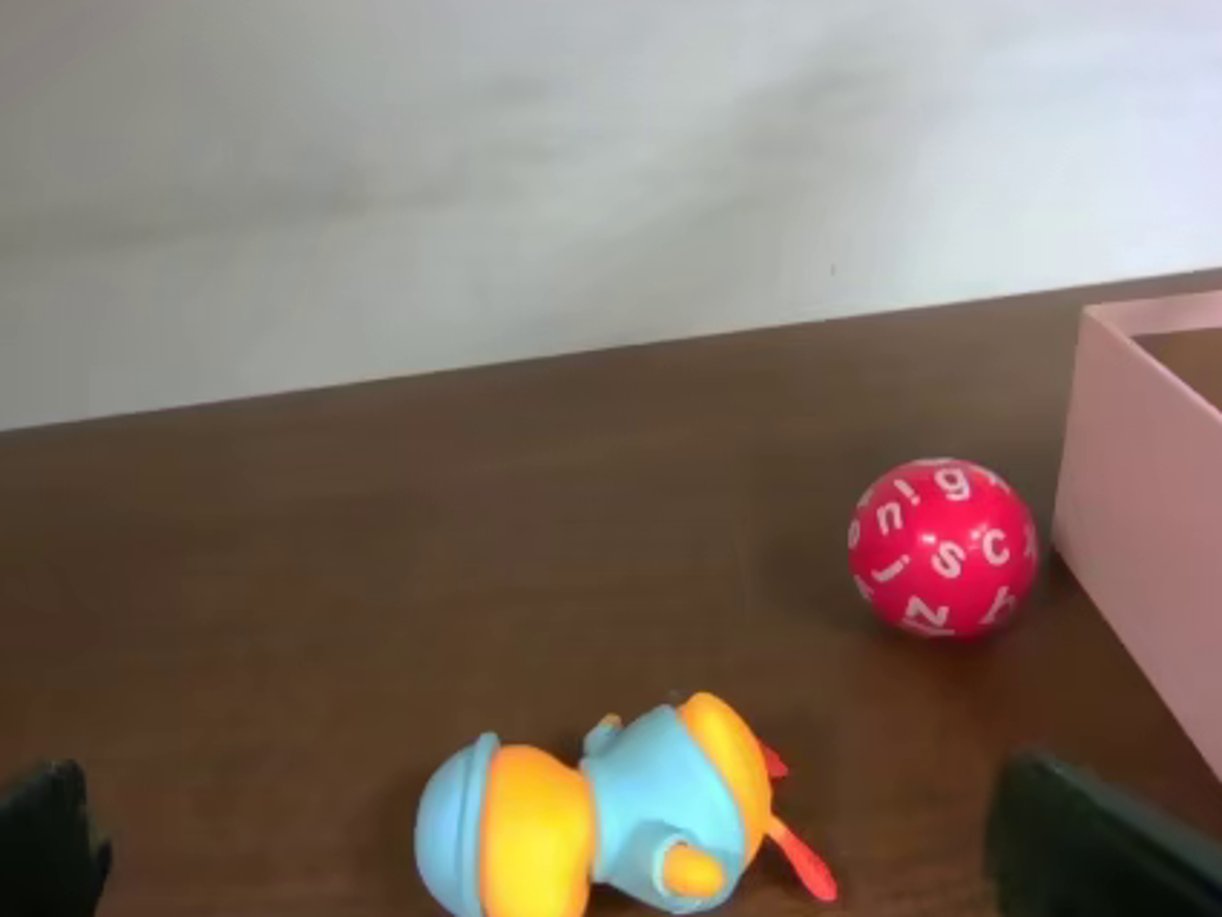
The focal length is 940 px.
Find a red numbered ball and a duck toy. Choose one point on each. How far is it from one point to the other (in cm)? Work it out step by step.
Red numbered ball: at (941, 527), depth ≈ 31.9 cm
Duck toy: at (648, 820), depth ≈ 24.8 cm
Gap in the image plane ≈ 13.1 cm
Depth gap = 31.9 − 24.8 = 7.1 cm
Total distance = √(gap in the image plane² + depth gap²) = √(13.1² + 7.1²) = 14.9 cm
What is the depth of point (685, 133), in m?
0.56
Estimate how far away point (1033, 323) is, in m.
0.56
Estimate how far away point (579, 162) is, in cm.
57.2
